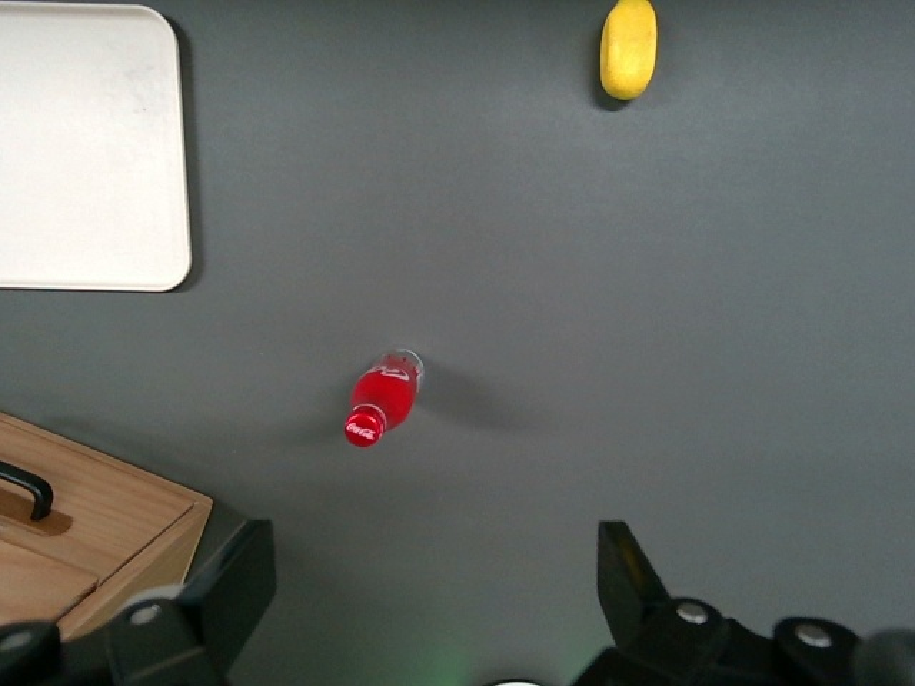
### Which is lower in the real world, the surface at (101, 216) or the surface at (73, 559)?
The surface at (101, 216).

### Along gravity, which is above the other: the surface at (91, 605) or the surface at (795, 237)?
The surface at (91, 605).

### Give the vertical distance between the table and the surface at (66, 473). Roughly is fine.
5 cm.

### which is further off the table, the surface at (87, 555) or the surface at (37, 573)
The surface at (37, 573).

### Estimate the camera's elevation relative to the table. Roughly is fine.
57 cm.

